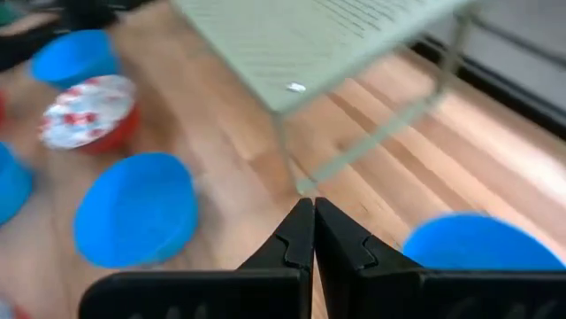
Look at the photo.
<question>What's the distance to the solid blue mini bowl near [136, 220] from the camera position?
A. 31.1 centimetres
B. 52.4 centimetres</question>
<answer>A. 31.1 centimetres</answer>
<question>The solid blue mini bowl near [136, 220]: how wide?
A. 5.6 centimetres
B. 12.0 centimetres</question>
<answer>B. 12.0 centimetres</answer>
